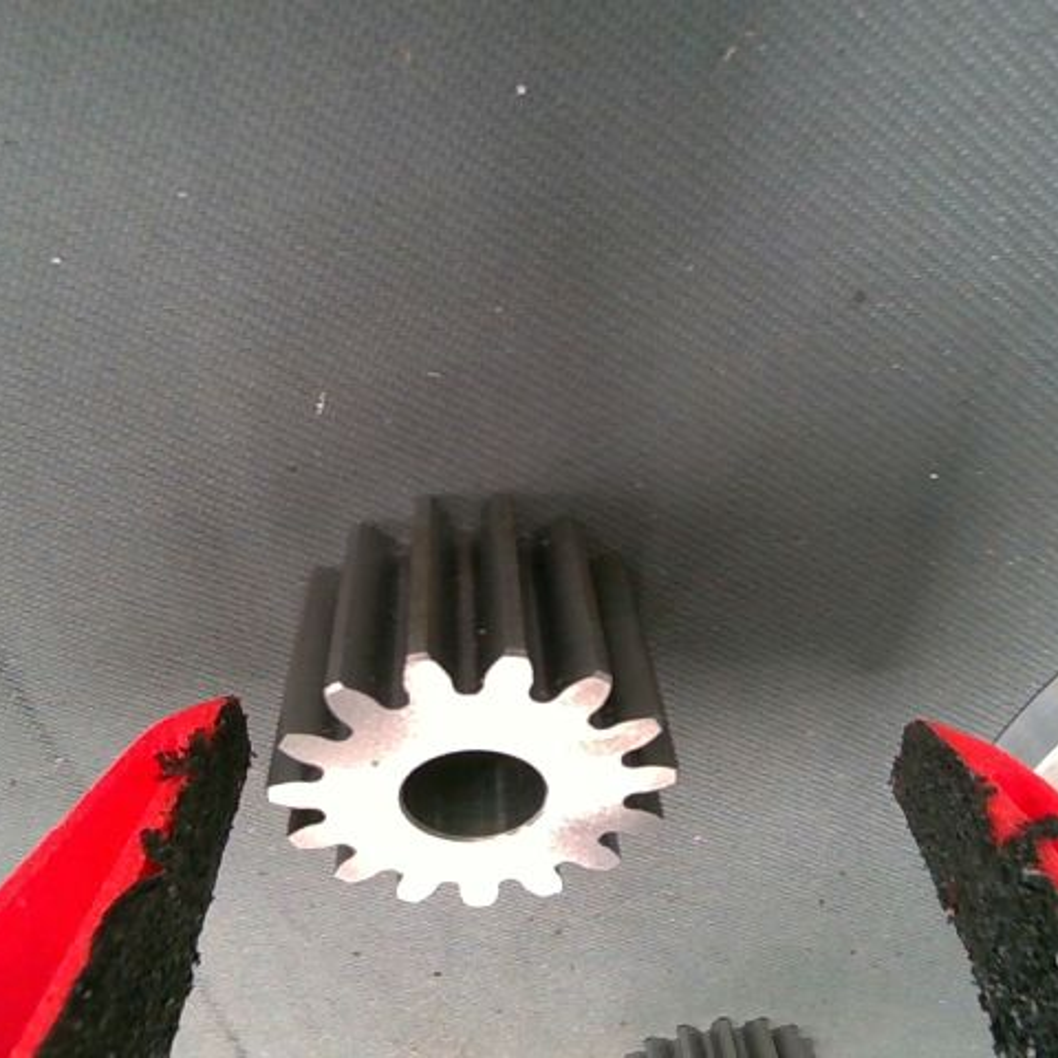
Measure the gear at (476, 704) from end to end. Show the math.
Physical size ≈ 3.7 cm
Endpoints: (292, 669), (669, 741)
Size in the image = √((669 − 292)² + (741 − 669)²) = 384 px
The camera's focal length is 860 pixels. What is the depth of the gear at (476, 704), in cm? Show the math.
Distance = focal length × physical size / size in the image = 860 × 3.7 / 384 = 8.3 cm
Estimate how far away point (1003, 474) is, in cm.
9.6
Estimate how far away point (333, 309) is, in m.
0.080
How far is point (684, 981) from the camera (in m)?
0.164
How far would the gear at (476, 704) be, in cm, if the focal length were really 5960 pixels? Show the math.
Distance = focal length × physical size / size in the image = 5960 × 3.7 / 384 = 57.4 cm
